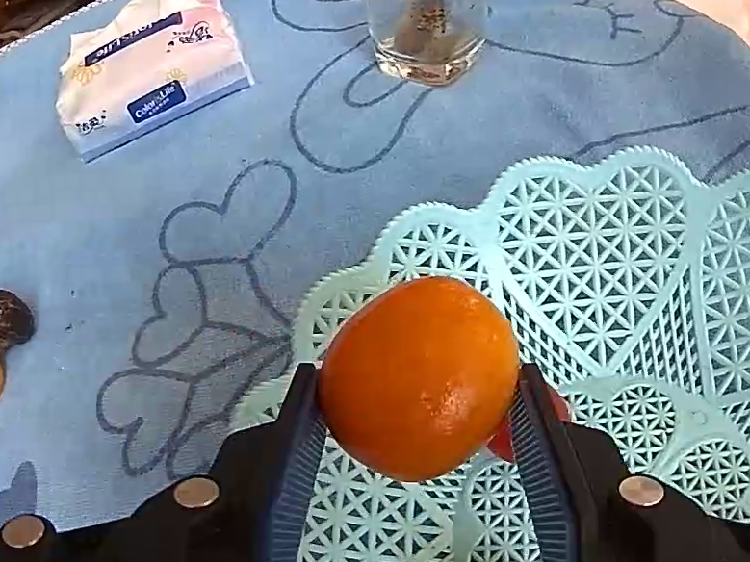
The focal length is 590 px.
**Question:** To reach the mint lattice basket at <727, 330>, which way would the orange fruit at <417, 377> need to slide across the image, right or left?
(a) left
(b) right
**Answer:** (b)

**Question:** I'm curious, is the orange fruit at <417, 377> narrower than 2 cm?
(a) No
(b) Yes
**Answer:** (a)

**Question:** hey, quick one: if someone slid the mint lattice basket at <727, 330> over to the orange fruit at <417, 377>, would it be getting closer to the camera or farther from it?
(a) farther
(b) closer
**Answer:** (b)

